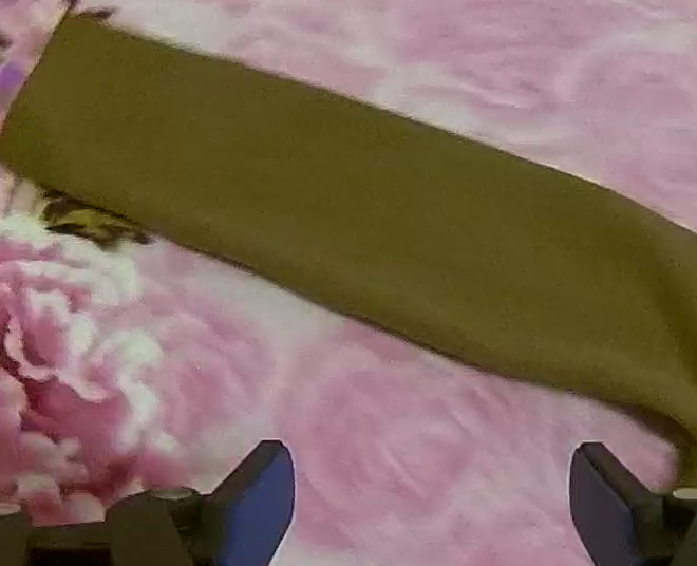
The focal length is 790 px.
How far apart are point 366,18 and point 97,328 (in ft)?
0.69

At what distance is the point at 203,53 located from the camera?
373 millimetres

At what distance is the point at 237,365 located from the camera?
342 millimetres

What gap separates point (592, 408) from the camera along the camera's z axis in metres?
0.38

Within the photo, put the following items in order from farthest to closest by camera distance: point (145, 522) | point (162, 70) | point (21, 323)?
point (162, 70) > point (21, 323) > point (145, 522)

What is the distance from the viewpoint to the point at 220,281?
1.146 ft

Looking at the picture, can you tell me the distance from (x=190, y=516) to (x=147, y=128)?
11.28 inches

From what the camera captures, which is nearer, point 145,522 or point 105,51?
point 145,522

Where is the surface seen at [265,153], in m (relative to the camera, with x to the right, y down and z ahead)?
(-0.039, -0.060, 0.367)

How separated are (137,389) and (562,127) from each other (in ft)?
0.86

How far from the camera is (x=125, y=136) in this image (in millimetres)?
352

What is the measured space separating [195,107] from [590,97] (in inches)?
8.73

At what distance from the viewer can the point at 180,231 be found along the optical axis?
347 millimetres

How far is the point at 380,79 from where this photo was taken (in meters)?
0.40

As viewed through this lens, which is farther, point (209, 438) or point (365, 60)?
point (365, 60)

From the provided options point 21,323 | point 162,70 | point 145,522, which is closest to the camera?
point 145,522

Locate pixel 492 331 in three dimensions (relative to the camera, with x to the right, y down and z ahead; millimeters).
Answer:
(68, 23, 370)

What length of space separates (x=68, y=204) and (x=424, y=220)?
0.17m

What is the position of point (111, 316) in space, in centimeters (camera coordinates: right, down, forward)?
(-10.3, 1.4, 33.3)

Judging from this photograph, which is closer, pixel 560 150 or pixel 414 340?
pixel 414 340

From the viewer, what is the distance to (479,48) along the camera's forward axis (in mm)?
418

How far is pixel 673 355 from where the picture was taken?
1.280 feet

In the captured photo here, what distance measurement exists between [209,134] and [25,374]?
0.452ft
